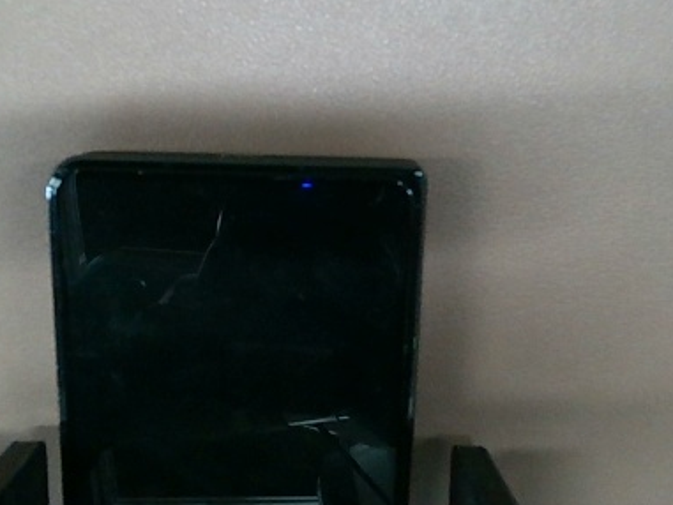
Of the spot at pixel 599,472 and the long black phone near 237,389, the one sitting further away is the spot at pixel 599,472.
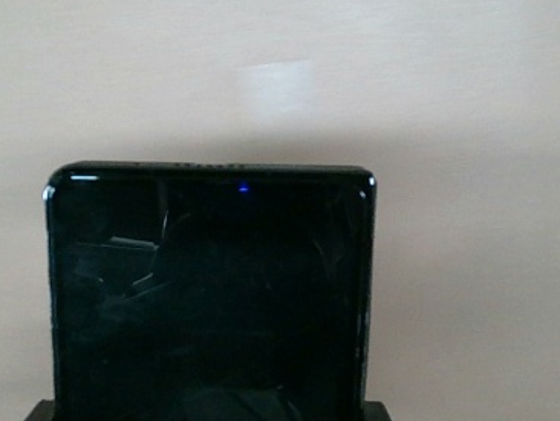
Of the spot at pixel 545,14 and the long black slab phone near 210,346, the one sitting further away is the spot at pixel 545,14.
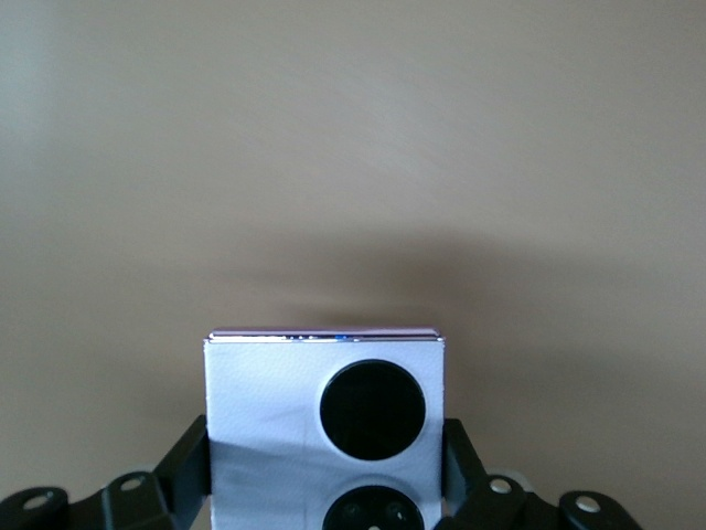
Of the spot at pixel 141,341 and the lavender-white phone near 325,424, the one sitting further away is the spot at pixel 141,341.
